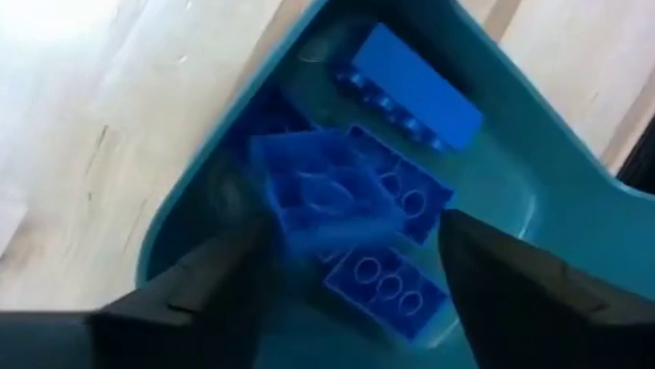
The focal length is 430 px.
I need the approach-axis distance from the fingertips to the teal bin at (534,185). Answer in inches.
4.4 inches
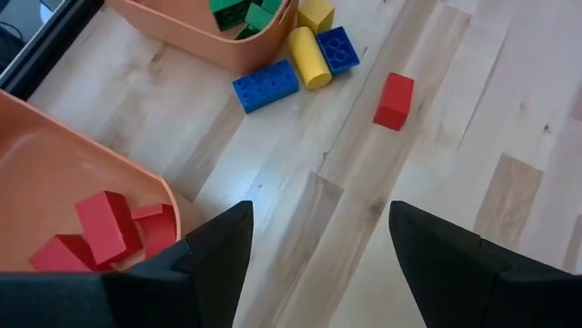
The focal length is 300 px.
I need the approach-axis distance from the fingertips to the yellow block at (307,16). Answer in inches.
10.1 inches
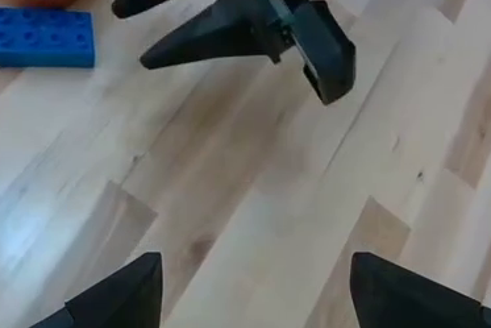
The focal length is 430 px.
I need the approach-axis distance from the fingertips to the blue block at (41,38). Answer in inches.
7.9 inches
